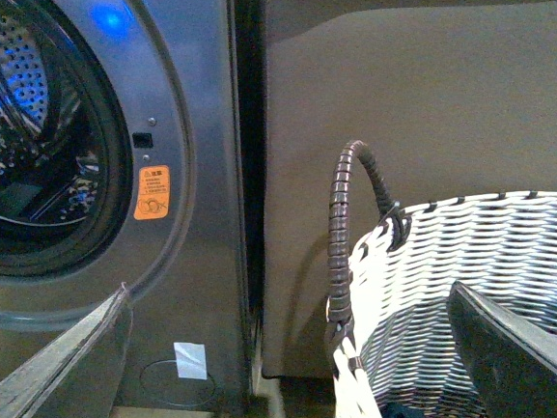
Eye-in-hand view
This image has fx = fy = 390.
1. Is a white basket in the frame? True or false?
True.
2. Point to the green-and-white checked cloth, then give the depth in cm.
No green-and-white checked cloth in view.
